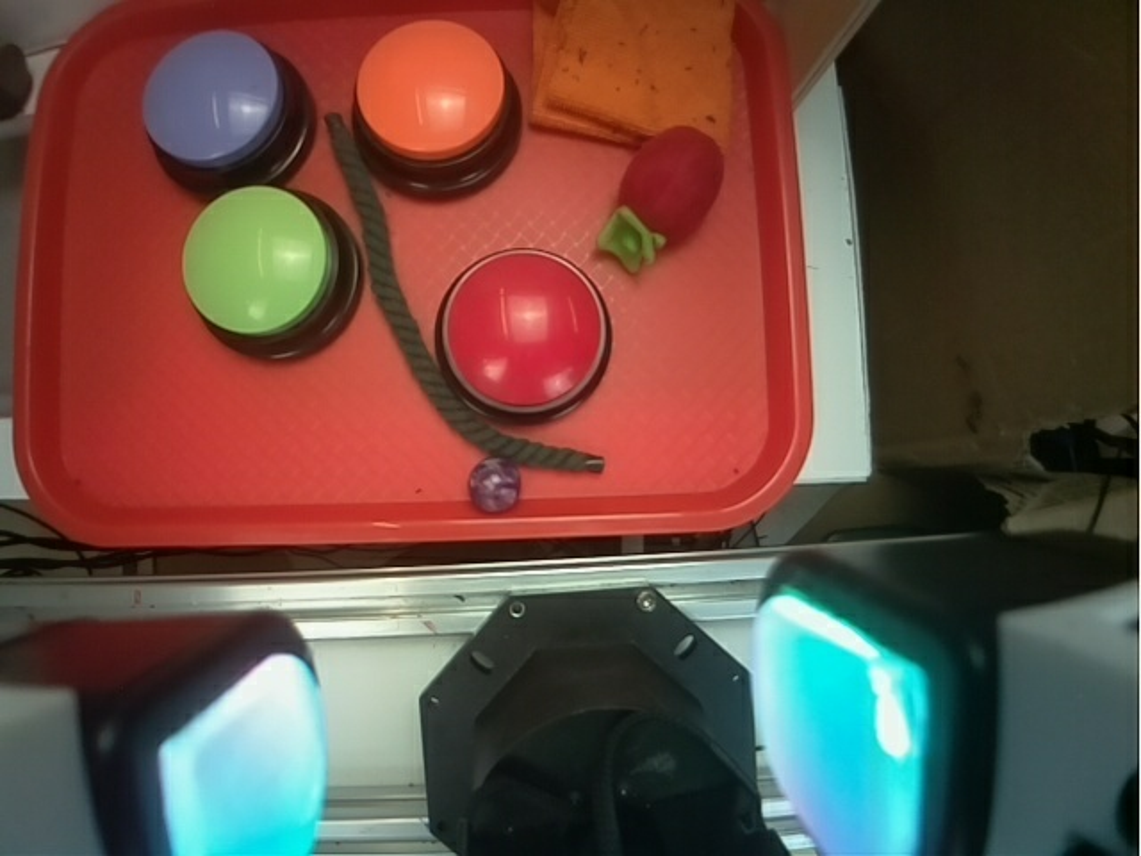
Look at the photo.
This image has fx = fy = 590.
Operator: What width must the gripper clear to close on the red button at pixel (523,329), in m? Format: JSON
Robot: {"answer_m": 0.079}
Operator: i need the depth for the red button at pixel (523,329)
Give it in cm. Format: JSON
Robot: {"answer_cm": 26.7}
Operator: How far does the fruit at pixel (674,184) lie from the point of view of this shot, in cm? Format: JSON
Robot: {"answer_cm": 26.9}
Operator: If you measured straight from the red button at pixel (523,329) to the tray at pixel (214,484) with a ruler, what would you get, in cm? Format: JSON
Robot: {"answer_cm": 17.4}
